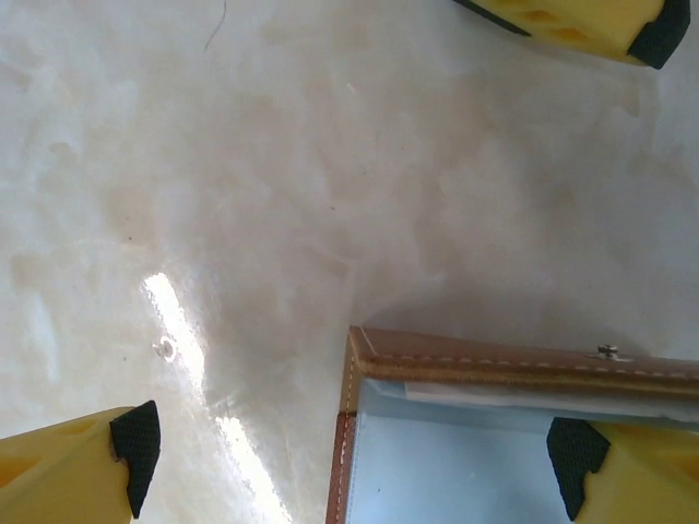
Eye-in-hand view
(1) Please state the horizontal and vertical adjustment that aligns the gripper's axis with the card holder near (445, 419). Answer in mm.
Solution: right by 31 mm, down by 34 mm
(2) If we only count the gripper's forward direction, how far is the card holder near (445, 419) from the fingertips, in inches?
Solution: 1.4 in
